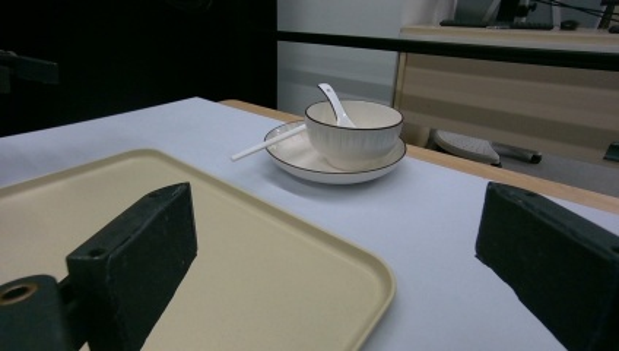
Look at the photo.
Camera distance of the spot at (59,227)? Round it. 11 in
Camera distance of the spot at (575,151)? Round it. 44 in
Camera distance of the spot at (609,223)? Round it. 12 in
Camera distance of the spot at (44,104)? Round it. 37 in
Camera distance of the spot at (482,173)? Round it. 17 in
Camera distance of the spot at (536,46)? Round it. 41 in
